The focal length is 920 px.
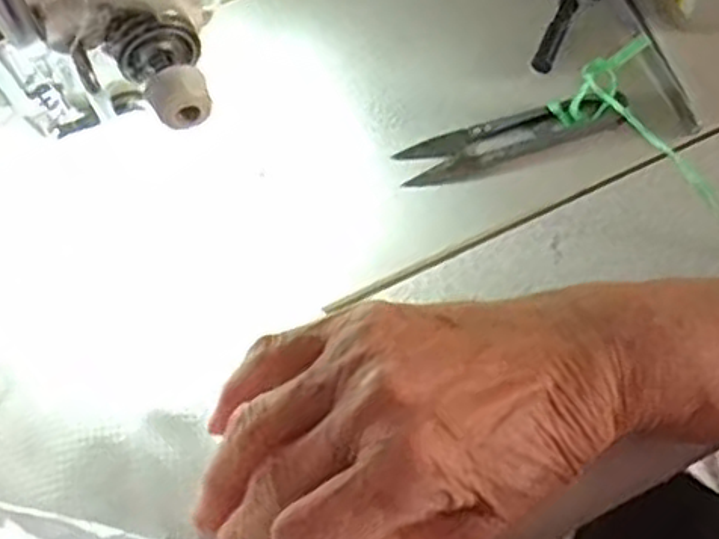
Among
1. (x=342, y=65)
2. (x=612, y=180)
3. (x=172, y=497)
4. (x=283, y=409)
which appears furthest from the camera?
(x=342, y=65)

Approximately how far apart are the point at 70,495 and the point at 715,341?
0.719ft

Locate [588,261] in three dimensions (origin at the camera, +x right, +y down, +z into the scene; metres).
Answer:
(0.091, -0.003, 0.356)

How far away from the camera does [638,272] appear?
35.6cm

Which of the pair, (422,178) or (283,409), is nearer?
(283,409)

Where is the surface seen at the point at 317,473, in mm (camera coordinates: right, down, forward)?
(-11, 59, 275)

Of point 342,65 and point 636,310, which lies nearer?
point 636,310

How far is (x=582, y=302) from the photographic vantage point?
0.308 m

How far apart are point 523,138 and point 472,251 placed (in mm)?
58

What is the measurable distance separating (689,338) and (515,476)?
0.244 feet

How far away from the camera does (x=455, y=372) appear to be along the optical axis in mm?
282

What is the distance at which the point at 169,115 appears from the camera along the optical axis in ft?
0.846

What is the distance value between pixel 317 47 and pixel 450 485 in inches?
9.14

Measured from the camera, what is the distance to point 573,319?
304 mm

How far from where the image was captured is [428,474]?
0.848ft

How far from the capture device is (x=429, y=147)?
389 millimetres

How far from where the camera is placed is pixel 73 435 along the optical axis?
0.332 meters

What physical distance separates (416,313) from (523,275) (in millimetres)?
70

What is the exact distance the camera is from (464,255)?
0.362 meters

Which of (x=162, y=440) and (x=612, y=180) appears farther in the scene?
(x=612, y=180)

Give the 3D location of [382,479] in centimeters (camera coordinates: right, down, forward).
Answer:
(0.7, 5.8, 25.9)

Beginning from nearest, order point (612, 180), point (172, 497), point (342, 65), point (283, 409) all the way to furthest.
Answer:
1. point (283, 409)
2. point (172, 497)
3. point (612, 180)
4. point (342, 65)

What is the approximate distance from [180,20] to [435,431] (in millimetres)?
140
